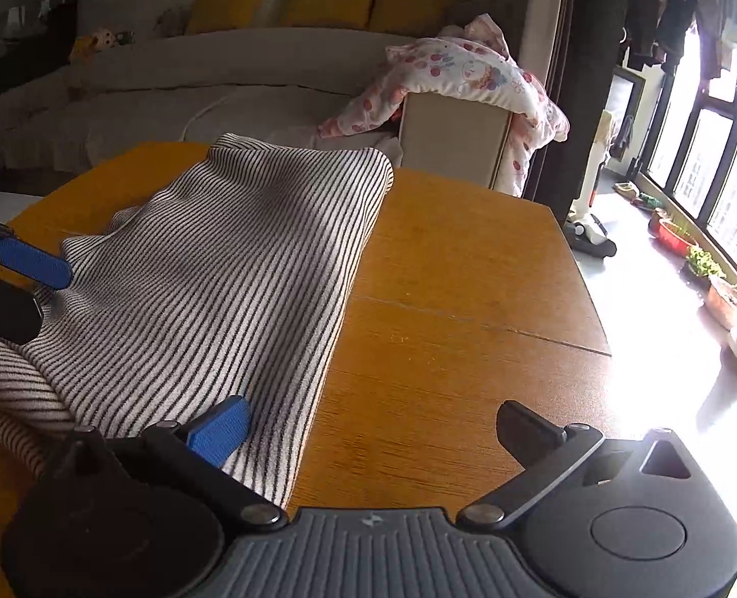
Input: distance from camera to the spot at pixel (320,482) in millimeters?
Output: 141 millimeters.
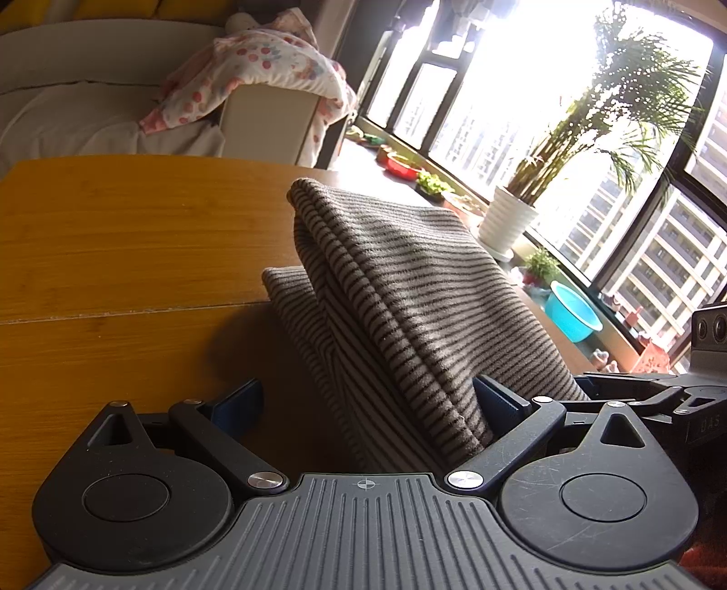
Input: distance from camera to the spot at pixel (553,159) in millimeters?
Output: 1602 millimeters.
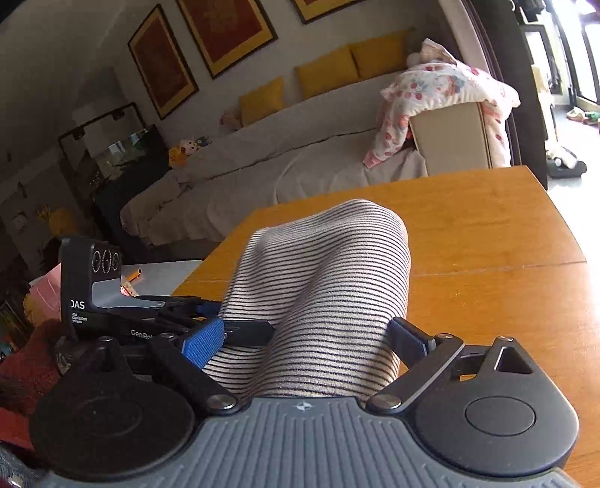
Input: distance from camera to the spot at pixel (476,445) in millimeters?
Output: 37 millimeters.
